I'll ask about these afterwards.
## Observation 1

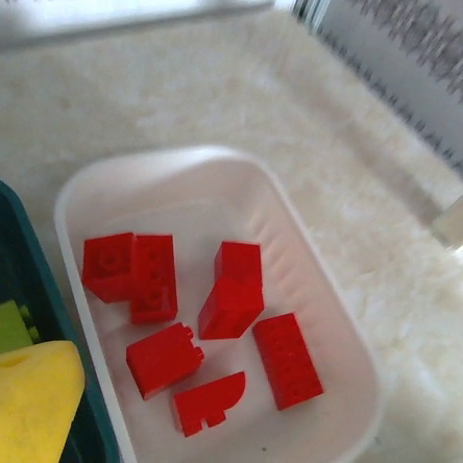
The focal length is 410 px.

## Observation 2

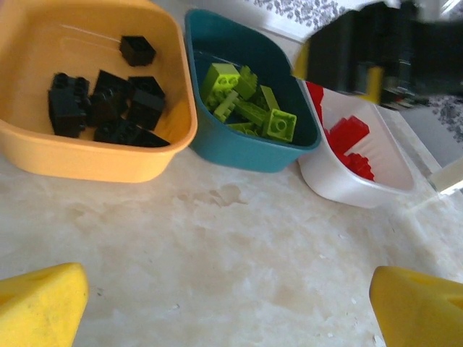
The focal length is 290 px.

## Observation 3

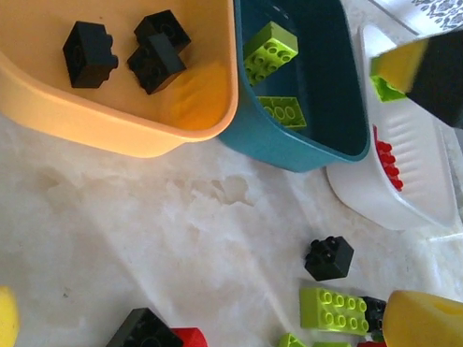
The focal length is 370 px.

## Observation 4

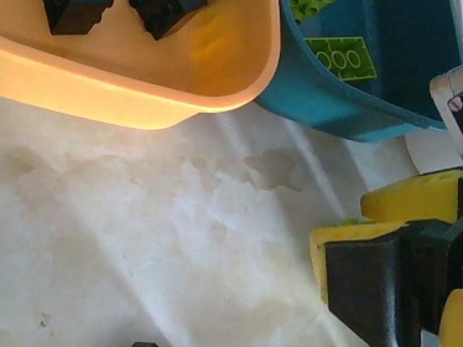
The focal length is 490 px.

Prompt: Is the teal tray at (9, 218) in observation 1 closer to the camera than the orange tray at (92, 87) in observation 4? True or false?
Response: false

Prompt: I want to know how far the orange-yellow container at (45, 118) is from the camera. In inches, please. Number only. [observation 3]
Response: 7.9

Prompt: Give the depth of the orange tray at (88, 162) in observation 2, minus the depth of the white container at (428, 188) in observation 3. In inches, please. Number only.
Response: -8.8

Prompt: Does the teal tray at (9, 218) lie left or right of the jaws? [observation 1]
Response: left

